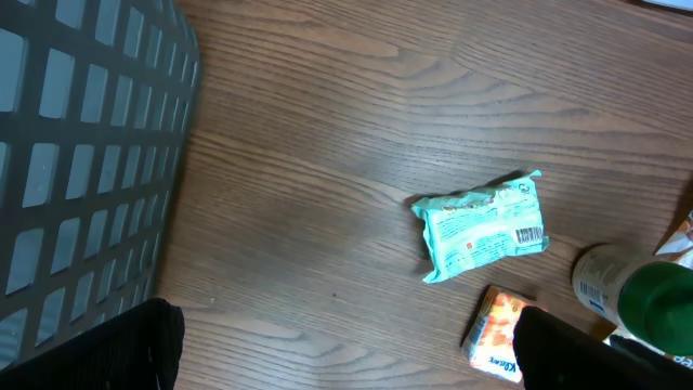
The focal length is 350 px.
which object is farther from the fingertips, the teal packet or the green lid? just the name please.

the green lid

Answer with one object name: which is closer to the gripper's fingertips, the dark grid basket at column 100, row 57 or the barcode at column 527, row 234?

the dark grid basket

